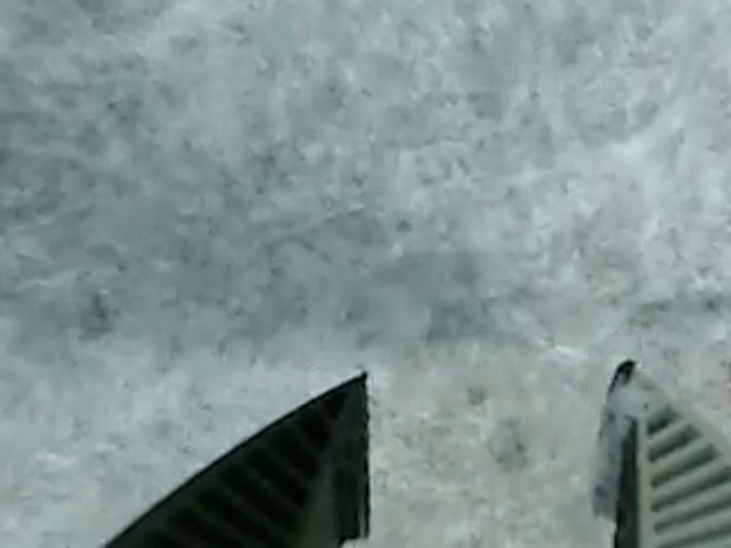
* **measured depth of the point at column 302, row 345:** 13.4 centimeters
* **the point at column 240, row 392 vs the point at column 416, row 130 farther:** The point at column 240, row 392
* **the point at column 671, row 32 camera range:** 11.2 centimeters
